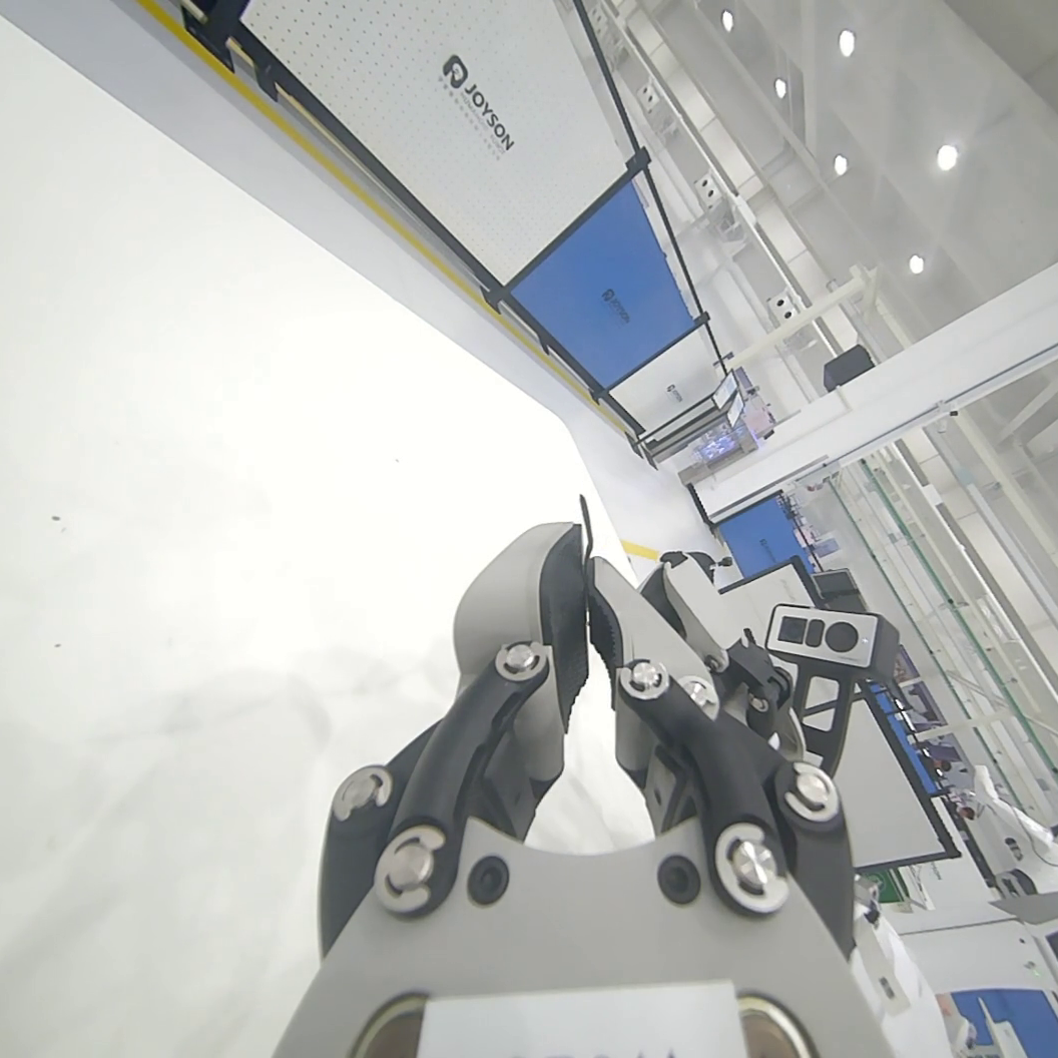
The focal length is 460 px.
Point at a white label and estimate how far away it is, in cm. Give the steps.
Location: (659, 1019)
Opposite edges: (424, 1019), (738, 1019)
Size in the image = 738 - 424 = 314 px
Actual size: about 3.7 cm
Depth = focal length * actual size / size in the image = 460 * 3.7 / 314 = 5.4 cm
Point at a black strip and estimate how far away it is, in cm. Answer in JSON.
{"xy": [637, 163], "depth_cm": 193.7}
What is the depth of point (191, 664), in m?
0.18
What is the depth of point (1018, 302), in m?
2.38
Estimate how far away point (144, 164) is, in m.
0.27
